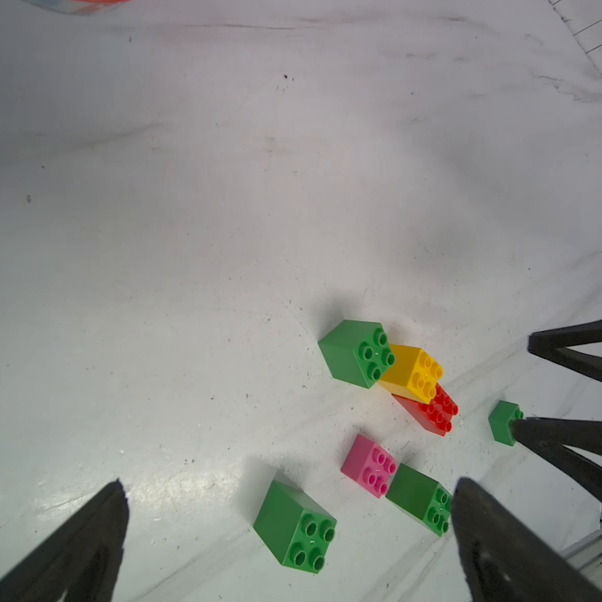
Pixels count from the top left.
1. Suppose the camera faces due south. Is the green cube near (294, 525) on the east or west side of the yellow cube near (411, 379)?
east
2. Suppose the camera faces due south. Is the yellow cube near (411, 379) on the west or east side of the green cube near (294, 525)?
west
